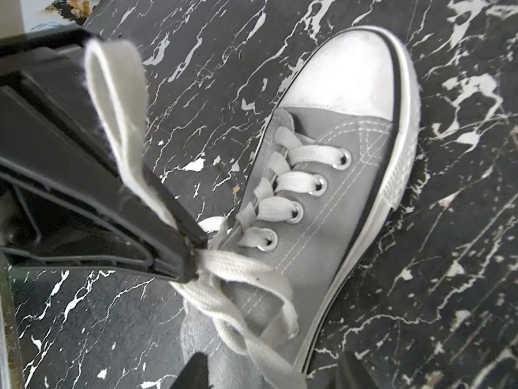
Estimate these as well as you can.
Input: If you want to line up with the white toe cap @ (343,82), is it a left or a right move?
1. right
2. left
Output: 1
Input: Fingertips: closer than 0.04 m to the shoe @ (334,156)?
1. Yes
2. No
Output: 2
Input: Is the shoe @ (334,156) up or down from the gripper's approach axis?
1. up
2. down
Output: 1
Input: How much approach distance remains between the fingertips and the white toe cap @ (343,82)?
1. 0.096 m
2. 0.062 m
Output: 1
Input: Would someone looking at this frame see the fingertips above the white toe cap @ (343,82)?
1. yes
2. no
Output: 2
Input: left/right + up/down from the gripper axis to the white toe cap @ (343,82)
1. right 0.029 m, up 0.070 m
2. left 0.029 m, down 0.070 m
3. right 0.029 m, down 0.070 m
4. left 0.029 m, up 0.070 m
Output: 1
